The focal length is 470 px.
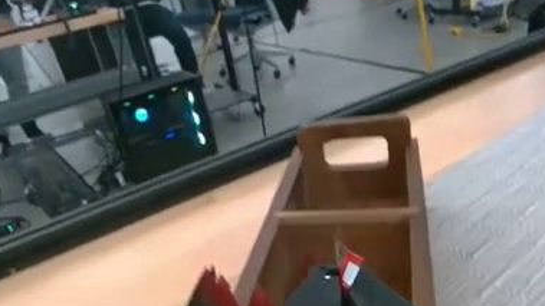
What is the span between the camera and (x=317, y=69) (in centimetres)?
381.4

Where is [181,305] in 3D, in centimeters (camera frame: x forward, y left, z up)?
(25.6, 5.1, -8.5)

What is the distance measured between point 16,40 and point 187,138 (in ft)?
2.830

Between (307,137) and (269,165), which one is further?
(269,165)

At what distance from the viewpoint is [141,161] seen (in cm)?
233.5

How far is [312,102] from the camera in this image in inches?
121.83

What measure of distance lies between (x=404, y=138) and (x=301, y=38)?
4.718 m

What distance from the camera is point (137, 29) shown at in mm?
2616

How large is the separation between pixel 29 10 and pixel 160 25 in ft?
2.529

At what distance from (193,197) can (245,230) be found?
0.074m

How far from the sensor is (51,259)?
0.324 meters

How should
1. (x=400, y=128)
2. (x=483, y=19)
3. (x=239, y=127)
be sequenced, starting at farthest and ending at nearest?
1. (x=483, y=19)
2. (x=239, y=127)
3. (x=400, y=128)

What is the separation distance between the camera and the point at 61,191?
154.5cm

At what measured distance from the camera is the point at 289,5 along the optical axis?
11.983ft

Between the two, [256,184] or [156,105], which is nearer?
[256,184]

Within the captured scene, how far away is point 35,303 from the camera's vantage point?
280mm

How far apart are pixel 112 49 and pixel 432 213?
2.519m

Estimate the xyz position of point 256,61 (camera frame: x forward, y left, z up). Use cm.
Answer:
(388.0, 12.5, 74.1)

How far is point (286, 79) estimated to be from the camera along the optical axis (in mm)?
3705

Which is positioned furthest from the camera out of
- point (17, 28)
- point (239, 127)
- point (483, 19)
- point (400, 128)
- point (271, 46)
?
point (271, 46)

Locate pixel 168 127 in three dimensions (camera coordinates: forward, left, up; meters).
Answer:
(2.368, 0.515, 0.125)

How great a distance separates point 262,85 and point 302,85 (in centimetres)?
34.5
